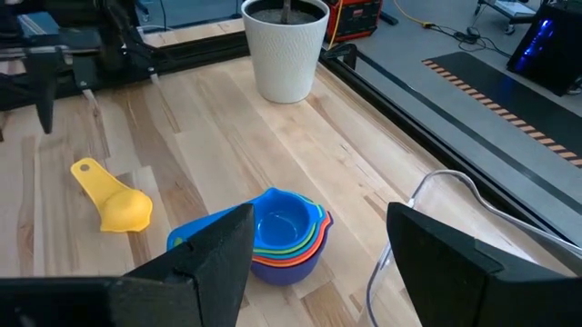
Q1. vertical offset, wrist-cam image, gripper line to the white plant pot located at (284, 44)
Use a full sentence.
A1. From the hand camera's perspective, the white plant pot is offset from the gripper centerline by 6.6 cm up.

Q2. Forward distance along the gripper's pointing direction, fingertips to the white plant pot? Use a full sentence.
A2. The gripper's remaining advance to be level with the white plant pot is 35.3 cm.

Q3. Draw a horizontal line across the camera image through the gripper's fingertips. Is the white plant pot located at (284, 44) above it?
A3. Yes.

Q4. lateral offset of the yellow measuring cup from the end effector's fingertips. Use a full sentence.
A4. The side offset from the fingertips to the yellow measuring cup works out to 20.3 cm to the left.

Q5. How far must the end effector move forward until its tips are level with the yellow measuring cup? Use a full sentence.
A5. Depth-wise, along the approach, the yellow measuring cup lies in front of the fingers by 19.2 cm.

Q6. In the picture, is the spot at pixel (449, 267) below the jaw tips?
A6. Yes.

